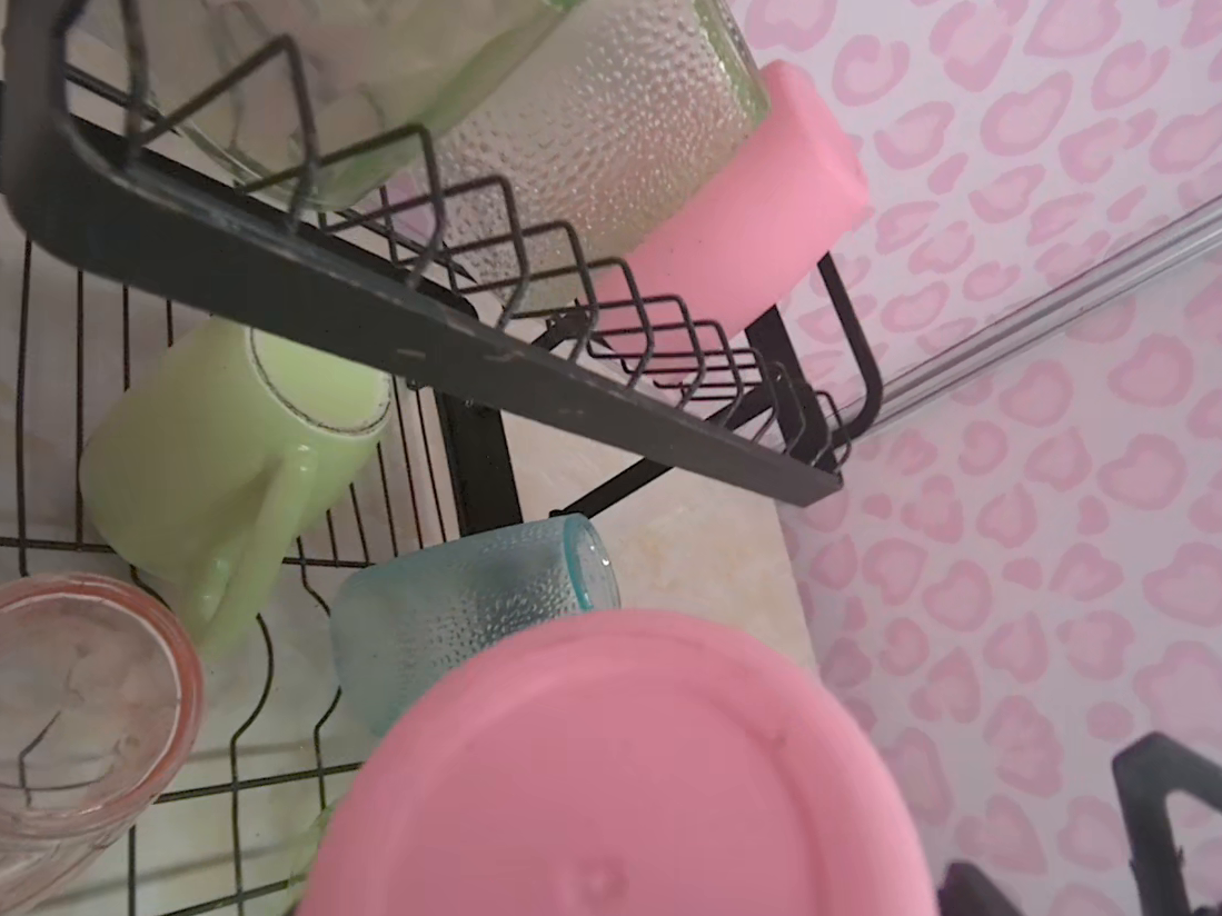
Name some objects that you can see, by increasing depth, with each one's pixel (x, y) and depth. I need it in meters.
- light green mug: [204, 476], 0.259 m
- clear textured glass: [397, 627], 0.324 m

